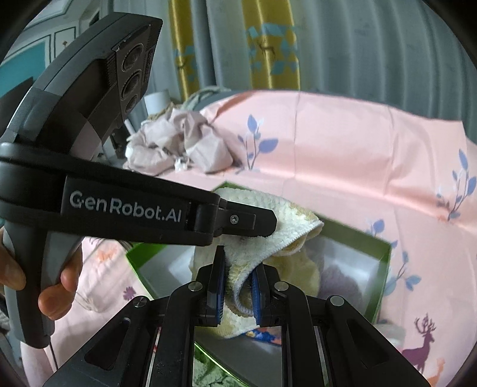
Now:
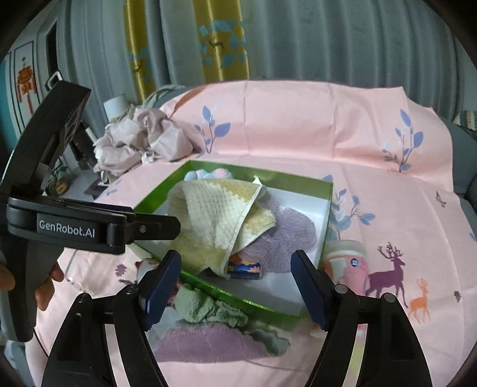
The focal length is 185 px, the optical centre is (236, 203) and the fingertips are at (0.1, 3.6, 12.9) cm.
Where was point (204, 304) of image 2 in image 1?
[210, 372]
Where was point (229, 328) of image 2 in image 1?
out of view
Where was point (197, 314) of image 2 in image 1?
[202, 380]
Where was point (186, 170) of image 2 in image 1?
[224, 186]
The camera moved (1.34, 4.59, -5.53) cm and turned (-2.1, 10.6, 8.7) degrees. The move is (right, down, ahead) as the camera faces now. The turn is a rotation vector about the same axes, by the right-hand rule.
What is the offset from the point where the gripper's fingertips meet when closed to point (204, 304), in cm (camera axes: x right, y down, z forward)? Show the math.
Match in image 1: (210, 372)
Lens distortion: too large to triangulate
Depth by eye ≈ 16.8 cm
Right of the camera ≈ -3.4 cm
Down from the camera ≈ 10.5 cm
Offset = (right, down, depth) − fingertips = (-3.4, 10.5, 16.8) − (0.1, 3.6, 12.9) = (-3.5, 6.9, 3.9) cm
Is that point where the fingertips would close? no
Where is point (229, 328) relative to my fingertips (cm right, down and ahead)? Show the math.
Match in image 1: out of view, so can't triangulate
Depth by eye ≈ 15.4 cm
Right of the camera ≈ -0.7 cm
Down from the camera ≈ 12.5 cm
Offset = (right, down, depth) − fingertips = (-0.7, 12.5, 15.4) − (0.1, 3.6, 12.9) = (-0.8, 8.9, 2.5) cm
Is that point where the fingertips would close? no
